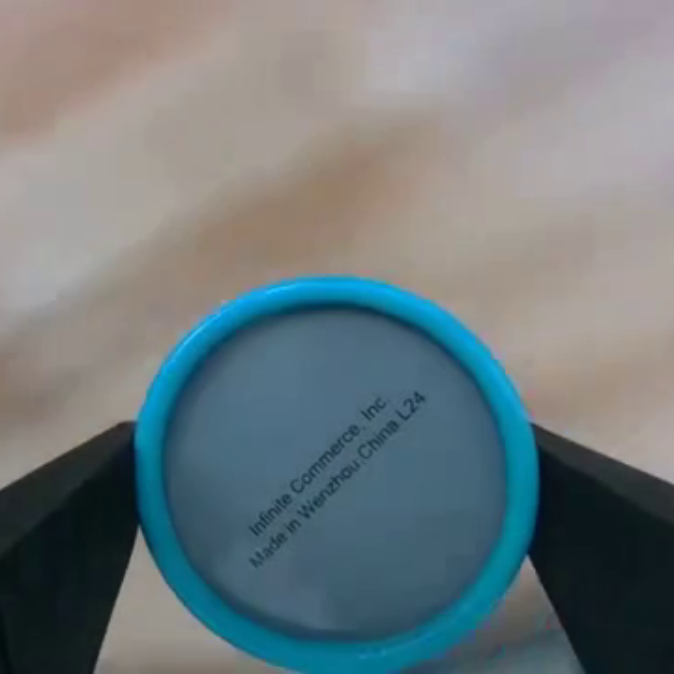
Q: What's the camera's distance to the round can?
A: Close to 0.097 m.
